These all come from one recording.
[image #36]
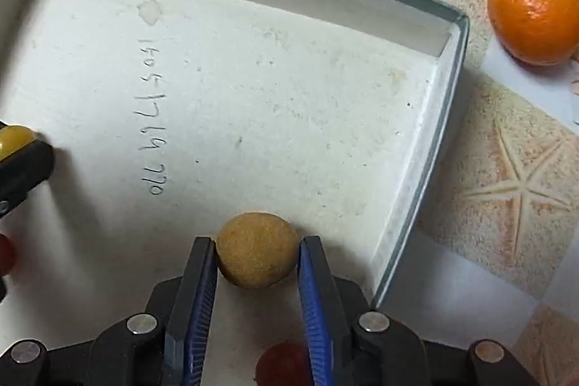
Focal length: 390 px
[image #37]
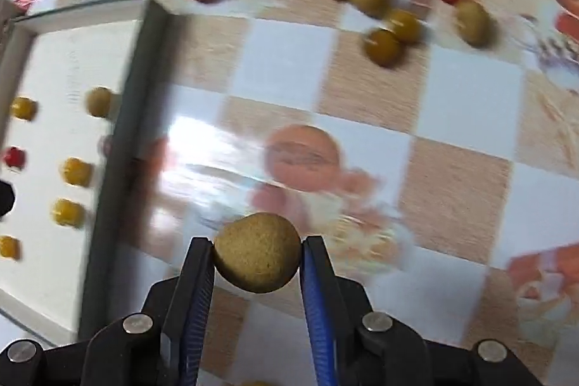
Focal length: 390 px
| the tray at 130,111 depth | 28.1cm |
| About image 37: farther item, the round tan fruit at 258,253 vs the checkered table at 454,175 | the checkered table |
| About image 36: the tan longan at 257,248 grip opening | 2.5cm |
